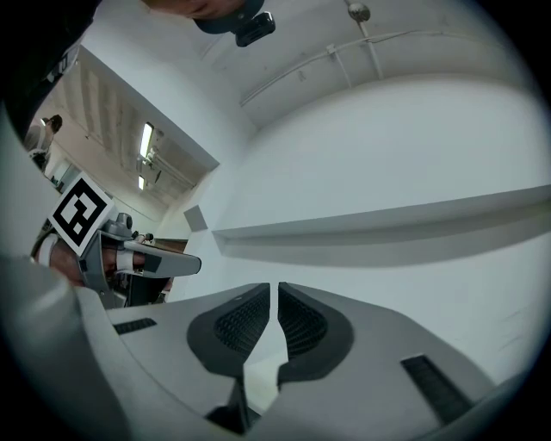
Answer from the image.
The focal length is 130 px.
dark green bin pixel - Not visible.
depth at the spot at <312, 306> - 67 mm.
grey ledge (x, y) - <387, 226>
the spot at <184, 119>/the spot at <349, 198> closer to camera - The spot at <349, 198>.
